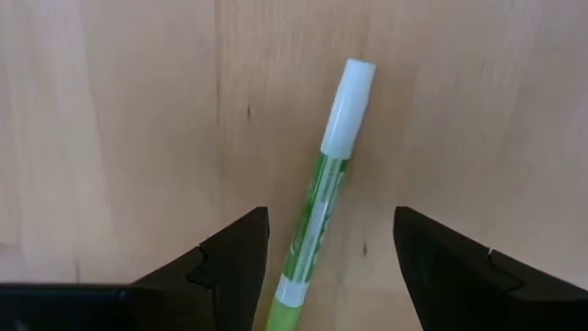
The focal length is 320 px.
1. Estimate the distance between the camera and the pale wooden table at <101, 123>. Answer in millimetres. Number only.
114
2. Say the depth of the spot at pixel <215, 140>. Answer in millimetres. Number only.
111
3. The spot at pixel <8, 217> — depth in millimetres? Number only.
131
4. So how far away from us is the white cap at <349, 109> in this picture in millimetres? Number only.
102
5. Could you estimate how far the spot at pixel <326, 16> is from the camera in millimetres? Number only.
96
6. Estimate depth: the spot at pixel <205, 153>. Answer in millimetres. Number only.
113
7. Tell me how far into the scene the spot at pixel <110, 69> sits, measured from the camera. Answer in millimetres. Number only.
108
8. What's the length of the vector from the white cap at <349, 109> to the pale wooden table at <101, 123> in millimetres? Number only.
87
